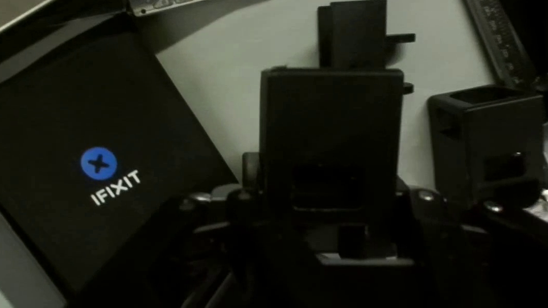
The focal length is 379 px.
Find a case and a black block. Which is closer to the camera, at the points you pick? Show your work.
Case: at (81, 127), depth ≈ 22.4 cm
Black block: at (331, 127), depth ≈ 13.3 cm
Depths: 13.3 < 22.4
Answer: black block
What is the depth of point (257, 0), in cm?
24.0
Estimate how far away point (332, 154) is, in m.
0.135
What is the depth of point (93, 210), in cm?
23.7
